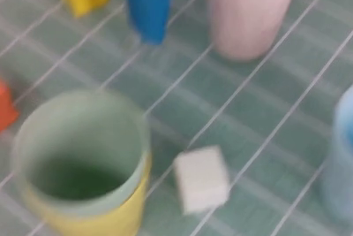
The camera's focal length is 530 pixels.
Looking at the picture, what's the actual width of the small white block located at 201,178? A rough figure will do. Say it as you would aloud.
Four centimetres.
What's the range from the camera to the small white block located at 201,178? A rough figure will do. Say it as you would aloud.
Forty-three centimetres.
